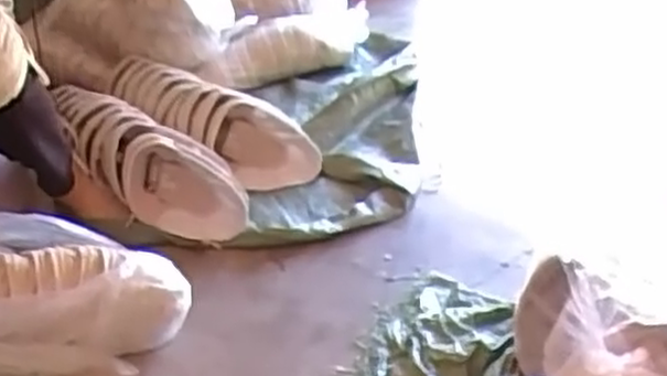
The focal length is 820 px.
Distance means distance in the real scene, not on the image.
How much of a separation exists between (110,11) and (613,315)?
1072 mm

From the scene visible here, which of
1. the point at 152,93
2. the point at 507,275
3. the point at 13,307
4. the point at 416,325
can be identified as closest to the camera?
the point at 13,307

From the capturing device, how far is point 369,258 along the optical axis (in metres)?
1.34

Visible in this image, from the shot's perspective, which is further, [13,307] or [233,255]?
[233,255]

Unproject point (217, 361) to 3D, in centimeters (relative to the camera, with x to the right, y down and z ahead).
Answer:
(-16.1, 24.0, 112.6)

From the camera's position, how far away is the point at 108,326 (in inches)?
42.85

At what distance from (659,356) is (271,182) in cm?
74.4

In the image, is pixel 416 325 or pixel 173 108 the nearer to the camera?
pixel 416 325

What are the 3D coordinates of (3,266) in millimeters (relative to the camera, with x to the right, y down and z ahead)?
(-446, 106, 1090)

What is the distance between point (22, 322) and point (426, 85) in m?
0.89

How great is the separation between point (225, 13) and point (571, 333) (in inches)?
37.70

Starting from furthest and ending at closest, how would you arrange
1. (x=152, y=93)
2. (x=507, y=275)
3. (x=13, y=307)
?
1. (x=152, y=93)
2. (x=507, y=275)
3. (x=13, y=307)

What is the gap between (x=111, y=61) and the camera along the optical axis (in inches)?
64.10

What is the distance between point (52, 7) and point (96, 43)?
0.363 ft

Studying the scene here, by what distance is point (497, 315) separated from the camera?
1176mm

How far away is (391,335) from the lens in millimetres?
1175

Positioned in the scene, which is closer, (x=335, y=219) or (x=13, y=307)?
(x=13, y=307)

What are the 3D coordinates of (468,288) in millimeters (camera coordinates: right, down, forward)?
(200, 150, 1228)

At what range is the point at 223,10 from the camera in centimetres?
162.8

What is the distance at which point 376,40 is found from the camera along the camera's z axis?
1765 millimetres

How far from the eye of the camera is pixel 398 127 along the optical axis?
151.3 centimetres

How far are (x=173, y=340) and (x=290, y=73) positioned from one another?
708 mm

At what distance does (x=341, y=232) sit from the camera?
53.90 inches
